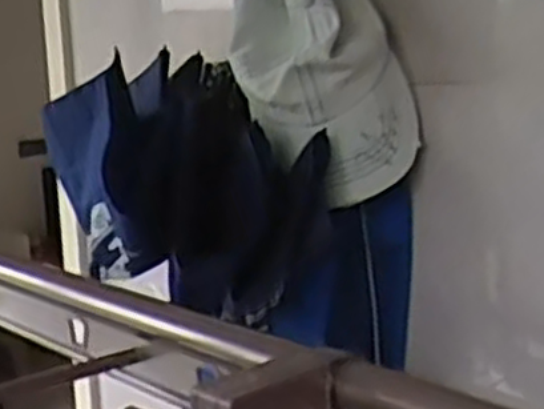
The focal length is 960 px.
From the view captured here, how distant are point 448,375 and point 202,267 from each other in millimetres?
598

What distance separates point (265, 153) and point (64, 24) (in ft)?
2.30

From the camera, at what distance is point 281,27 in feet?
3.00

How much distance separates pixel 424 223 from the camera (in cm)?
123.1

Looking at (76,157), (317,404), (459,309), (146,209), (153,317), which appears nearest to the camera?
(317,404)

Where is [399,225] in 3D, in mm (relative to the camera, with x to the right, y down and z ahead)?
(134, 22, 1017)

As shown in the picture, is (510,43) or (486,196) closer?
(510,43)

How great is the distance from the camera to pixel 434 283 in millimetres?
1272

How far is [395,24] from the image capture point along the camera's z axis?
3.398 ft

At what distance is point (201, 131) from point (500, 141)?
31.9 cm

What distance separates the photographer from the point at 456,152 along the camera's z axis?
3.479 ft

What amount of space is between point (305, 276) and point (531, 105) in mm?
266

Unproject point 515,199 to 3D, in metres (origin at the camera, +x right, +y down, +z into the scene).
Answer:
(0.256, -0.006, 1.027)

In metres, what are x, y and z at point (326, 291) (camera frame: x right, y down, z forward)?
(0.053, 0.084, 0.943)

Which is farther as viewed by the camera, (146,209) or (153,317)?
(146,209)

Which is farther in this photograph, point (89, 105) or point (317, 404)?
point (89, 105)

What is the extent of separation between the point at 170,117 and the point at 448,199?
415 millimetres

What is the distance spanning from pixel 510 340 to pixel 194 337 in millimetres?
685

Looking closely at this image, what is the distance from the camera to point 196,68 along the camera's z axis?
113.1 centimetres

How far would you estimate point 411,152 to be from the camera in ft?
3.21

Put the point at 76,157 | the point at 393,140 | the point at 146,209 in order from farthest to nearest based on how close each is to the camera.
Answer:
1. the point at 76,157
2. the point at 393,140
3. the point at 146,209

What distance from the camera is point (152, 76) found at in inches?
44.18

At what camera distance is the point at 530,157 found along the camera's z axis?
96.1cm
